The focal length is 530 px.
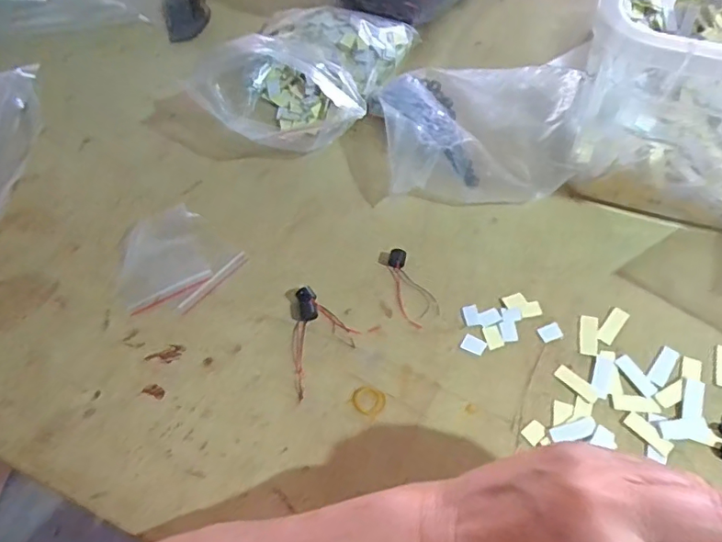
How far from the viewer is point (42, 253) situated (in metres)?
0.395

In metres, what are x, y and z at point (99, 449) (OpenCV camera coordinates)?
(-0.158, 0.108, 0.320)

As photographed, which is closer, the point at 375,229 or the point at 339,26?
the point at 375,229

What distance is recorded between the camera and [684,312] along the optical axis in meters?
0.353

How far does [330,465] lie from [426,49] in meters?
0.384

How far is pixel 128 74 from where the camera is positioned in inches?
20.08

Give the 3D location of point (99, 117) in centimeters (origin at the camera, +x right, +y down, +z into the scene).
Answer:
(-23.6, -13.9, 47.8)

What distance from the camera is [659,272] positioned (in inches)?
14.49

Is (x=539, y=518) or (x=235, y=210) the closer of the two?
(x=539, y=518)

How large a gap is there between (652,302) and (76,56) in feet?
1.739

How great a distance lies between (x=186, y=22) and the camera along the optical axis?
552 millimetres

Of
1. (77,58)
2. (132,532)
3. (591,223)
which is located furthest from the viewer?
(77,58)

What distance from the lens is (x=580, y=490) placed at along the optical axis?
193 millimetres

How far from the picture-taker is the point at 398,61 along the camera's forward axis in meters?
0.477

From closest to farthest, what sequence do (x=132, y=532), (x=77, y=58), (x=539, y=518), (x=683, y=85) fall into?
(x=539, y=518)
(x=132, y=532)
(x=683, y=85)
(x=77, y=58)

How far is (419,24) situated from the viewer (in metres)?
0.497

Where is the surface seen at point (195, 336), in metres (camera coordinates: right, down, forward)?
(-0.112, 0.044, 0.357)

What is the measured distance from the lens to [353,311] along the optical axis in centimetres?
36.3

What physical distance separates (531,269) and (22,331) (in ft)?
1.169

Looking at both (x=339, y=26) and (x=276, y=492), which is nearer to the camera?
(x=276, y=492)

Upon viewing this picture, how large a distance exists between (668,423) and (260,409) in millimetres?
245

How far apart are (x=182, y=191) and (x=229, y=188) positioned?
0.039 meters

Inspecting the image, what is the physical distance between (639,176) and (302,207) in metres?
0.246
